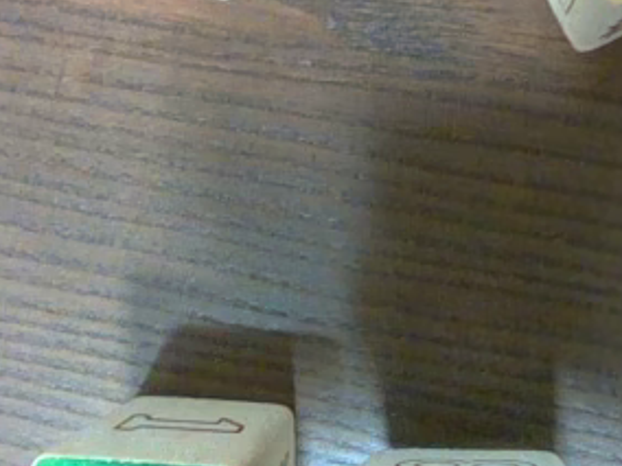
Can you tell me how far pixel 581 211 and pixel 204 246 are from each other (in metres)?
0.065

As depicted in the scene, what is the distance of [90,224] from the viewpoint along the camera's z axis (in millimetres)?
133

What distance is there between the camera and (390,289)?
4.80 inches

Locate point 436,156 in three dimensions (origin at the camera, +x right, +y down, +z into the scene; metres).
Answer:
(0.021, -0.013, 0.119)

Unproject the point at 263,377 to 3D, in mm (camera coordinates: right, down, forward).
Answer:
(-8, 25, 127)

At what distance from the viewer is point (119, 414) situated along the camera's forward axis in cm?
12.1

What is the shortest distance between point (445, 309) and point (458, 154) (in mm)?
27

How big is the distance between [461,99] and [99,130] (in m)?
0.062

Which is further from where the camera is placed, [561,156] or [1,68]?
[1,68]

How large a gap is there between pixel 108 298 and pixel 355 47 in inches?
2.41

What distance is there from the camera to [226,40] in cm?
12.6

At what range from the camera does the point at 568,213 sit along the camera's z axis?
0.115 metres

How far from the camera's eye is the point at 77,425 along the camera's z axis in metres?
0.135

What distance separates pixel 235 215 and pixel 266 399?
3.3 centimetres

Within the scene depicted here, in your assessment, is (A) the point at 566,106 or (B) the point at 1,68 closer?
(A) the point at 566,106

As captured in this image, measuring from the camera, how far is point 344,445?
12.5 centimetres

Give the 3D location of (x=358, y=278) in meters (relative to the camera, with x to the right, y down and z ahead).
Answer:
(0.008, 0.008, 0.123)

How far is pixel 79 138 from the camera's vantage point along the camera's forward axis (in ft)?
0.435

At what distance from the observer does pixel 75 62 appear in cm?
13.2

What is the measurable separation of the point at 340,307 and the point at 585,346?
43mm
